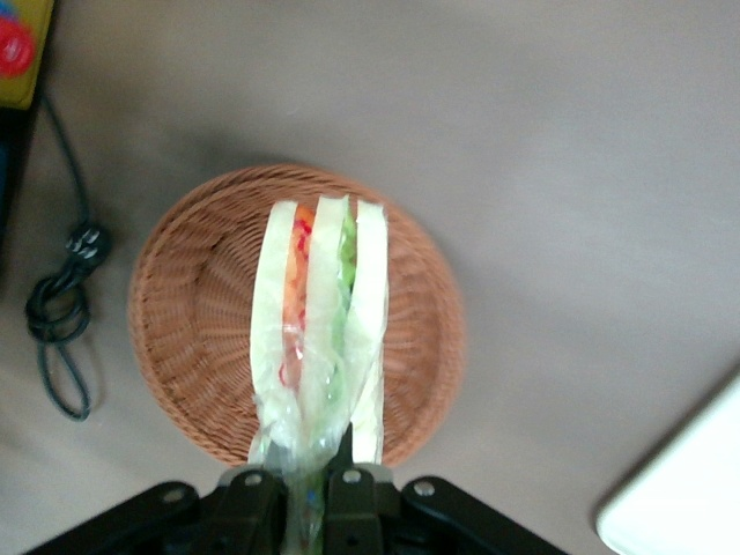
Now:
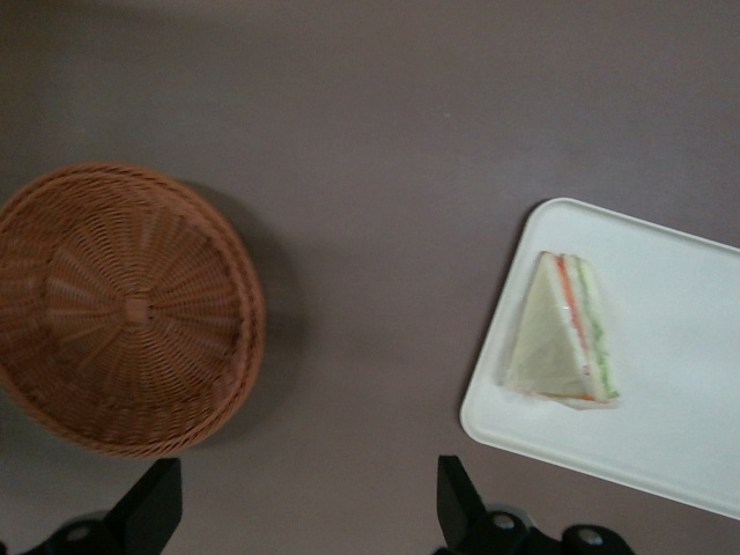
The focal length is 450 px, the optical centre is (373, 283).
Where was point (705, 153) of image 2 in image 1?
out of view
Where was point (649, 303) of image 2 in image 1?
out of view
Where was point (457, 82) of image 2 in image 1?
out of view
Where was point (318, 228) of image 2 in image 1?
[526, 296]
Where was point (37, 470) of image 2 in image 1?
[139, 441]
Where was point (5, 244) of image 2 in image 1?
[185, 226]
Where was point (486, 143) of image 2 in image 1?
out of view
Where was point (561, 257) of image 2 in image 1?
out of view
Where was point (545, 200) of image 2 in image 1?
out of view
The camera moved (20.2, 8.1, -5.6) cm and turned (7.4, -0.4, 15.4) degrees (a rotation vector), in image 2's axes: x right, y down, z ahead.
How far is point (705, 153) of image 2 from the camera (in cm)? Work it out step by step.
In image 1: out of view, so can't triangulate
Depth by eye ≈ 42.4 cm
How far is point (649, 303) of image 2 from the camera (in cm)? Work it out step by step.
In image 1: out of view, so can't triangulate
Depth by eye ≈ 45.0 cm
